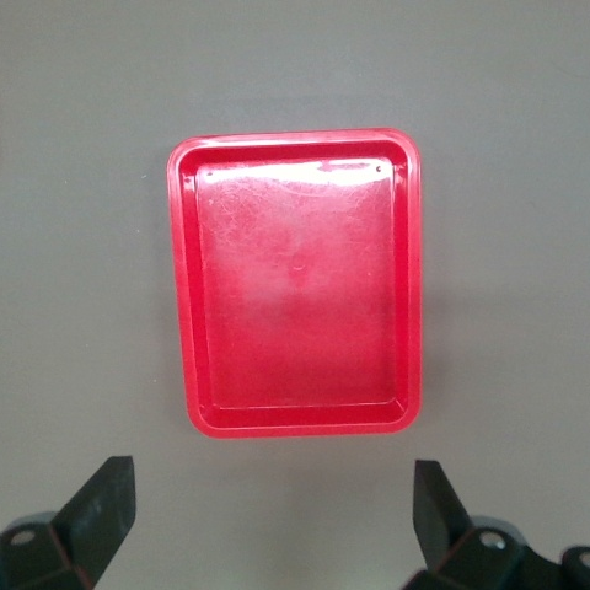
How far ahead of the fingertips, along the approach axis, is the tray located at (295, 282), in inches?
15.1 in
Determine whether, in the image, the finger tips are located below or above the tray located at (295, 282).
Below
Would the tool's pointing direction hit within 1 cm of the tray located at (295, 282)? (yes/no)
No
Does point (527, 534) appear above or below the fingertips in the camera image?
Below
